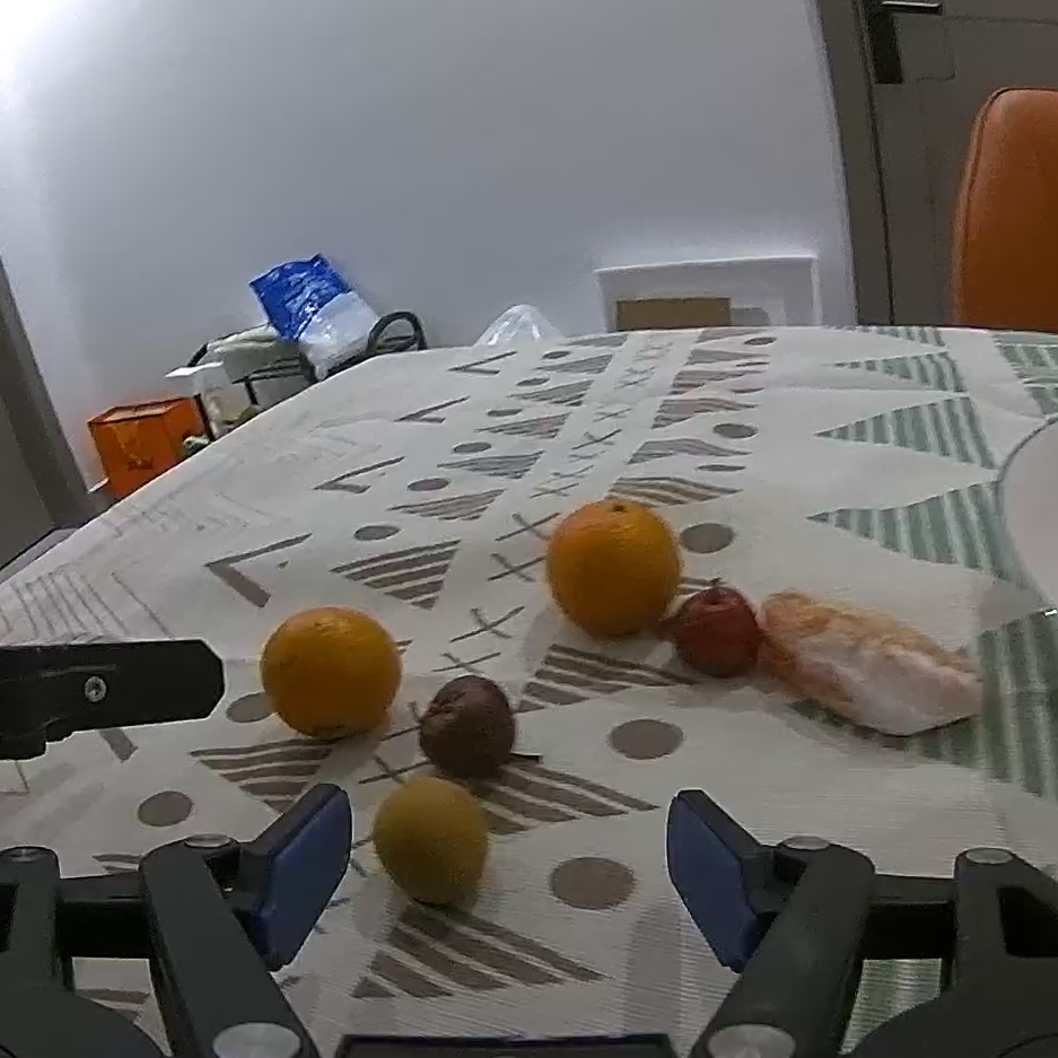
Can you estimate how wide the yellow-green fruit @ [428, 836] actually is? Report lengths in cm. Approx. 2.6 centimetres.
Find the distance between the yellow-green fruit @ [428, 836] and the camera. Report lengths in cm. Approx. 17.3 centimetres.
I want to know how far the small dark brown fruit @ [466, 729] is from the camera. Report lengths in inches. Approx. 8.0 inches.
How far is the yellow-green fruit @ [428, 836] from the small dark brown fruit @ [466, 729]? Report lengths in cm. Approx. 3.7 centimetres.
